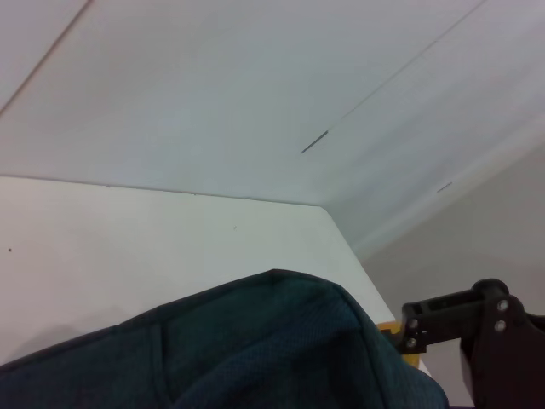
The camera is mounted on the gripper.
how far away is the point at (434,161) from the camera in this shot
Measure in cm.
98.0 cm.
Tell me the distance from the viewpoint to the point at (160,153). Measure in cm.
48.6 cm.
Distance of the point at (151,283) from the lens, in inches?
18.3 in.
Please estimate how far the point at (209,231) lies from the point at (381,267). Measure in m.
1.023 m.
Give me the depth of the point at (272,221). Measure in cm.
71.5 cm.
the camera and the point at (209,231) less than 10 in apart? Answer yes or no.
No.
